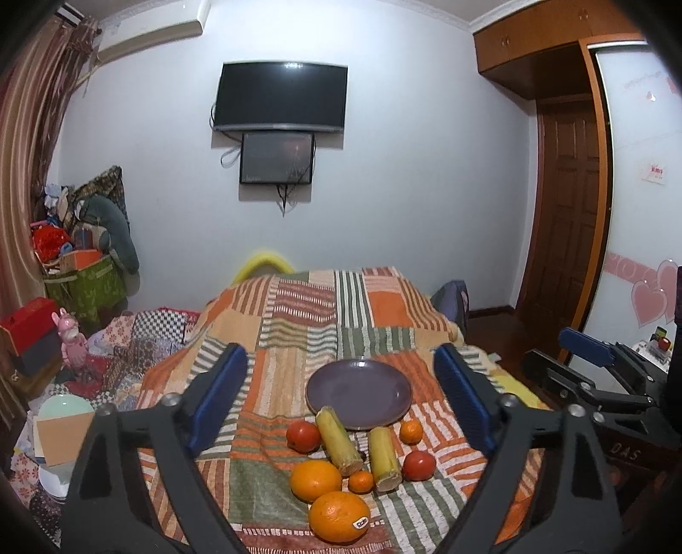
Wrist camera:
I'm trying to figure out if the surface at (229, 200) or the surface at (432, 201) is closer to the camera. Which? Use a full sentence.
Of the surface at (229, 200) and the surface at (432, 201), the camera is closer to the surface at (229, 200).

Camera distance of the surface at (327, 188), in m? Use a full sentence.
The distance between the lens and the surface at (327, 188) is 1.45 m.

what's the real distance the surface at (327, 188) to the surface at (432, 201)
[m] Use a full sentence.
The surface at (327, 188) and the surface at (432, 201) sit about 0.71 m from each other.

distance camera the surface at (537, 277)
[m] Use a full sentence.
In this image, the depth of the surface at (537, 277) is roughly 1.79 m.

